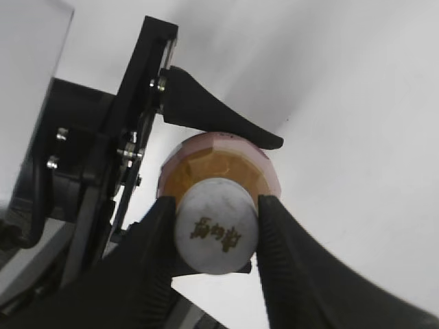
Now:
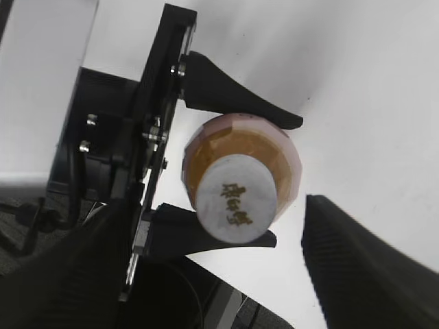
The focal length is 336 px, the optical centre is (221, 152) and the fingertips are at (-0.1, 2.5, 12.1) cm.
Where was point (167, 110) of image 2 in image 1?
[145, 125]
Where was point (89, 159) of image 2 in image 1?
[57, 176]
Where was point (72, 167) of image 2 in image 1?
[37, 184]
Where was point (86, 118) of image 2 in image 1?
[56, 132]
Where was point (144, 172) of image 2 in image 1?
[116, 189]
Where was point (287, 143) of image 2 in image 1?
[267, 166]
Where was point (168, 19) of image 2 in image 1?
[148, 32]
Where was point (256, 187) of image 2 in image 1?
[238, 215]
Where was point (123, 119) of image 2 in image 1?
[96, 135]
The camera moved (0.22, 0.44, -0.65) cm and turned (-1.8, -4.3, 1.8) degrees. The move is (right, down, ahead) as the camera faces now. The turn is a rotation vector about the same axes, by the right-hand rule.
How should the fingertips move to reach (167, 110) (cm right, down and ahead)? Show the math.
Match in image 1: (145, 125)
Lens distortion: small
Without the rotation = (145, 125) rotated by (1.8, 4.3, -1.8) degrees = (170, 117)
Disparity in y = 117 - 110 = 7 px, too small to triangulate
Depth by eye ≈ 18.3 cm
Right of the camera = (x - centre x) × depth / focal length = (167 - 221) × 18.3 / 336 = -2.9 cm
Down from the camera = (y - centre y) × depth / focal length = (110 - 152) × 18.3 / 336 = -2.3 cm
Offset = (right, down, depth) - fingertips = (-2.9, -2.3, 18.3) - (-0.1, 2.5, 12.1) = (-2.8, -4.8, 6.2) cm
Between the fingers? no
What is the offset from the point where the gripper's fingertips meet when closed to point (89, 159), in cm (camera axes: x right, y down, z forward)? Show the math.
Match in image 1: (57, 176)
Lens distortion: small
Without the rotation = (57, 176) rotated by (1.8, 4.3, -1.8) degrees = (88, 169)
Disparity in y = 169 - 159 = 10 px
Pixels from centre = 169 - 152 = 17 px
Depth = (focal length × move down - pixels from centre × move ahead) / disparity = (336 × 0.44 - 17 × (-0.65)) / 10 = (147.84 - (-11.05)) / 10 = 158.89 / 10 = 15.9 cm
Right of the camera = (x - centre x) × depth / focal length = (89 - 221) × 15.9 / 336 = -6.2 cm
Down from the camera = (y - centre y) × depth / focal length = (159 - 152) × 15.9 / 336 = 0.3 cm
Offset = (right, down, depth) - fingertips = (-6.2, 0.3, 15.9) - (-0.1, 2.5, 12.1) = (-6.1, -2.2, 3.8) cm
Between the fingers? no
